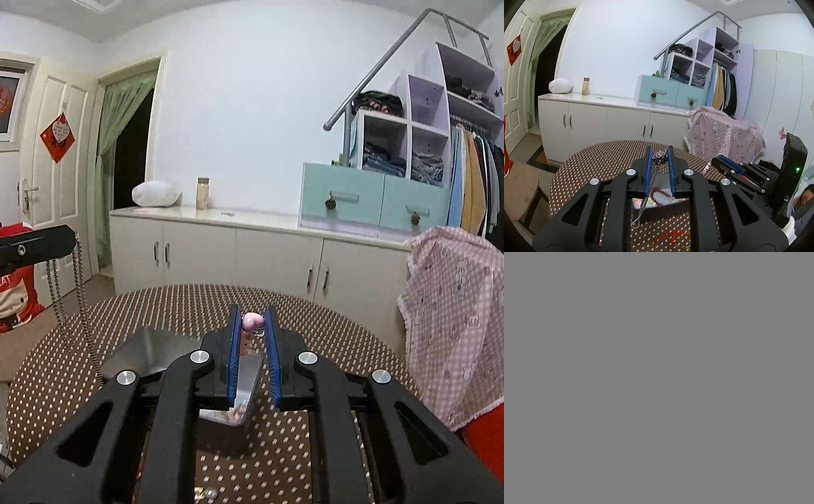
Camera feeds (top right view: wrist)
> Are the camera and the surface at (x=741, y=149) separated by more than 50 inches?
no
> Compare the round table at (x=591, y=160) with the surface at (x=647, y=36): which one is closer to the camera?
the round table at (x=591, y=160)
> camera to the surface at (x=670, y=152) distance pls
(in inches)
about 4.1 inches
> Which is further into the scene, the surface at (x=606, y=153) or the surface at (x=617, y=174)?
the surface at (x=606, y=153)
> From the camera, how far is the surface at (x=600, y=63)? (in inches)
about 45.7 inches
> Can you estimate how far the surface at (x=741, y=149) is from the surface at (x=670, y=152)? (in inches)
about 42.6 inches
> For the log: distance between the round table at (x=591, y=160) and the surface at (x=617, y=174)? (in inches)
about 4.0 inches
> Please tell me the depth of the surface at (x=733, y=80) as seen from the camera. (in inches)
about 49.0 inches
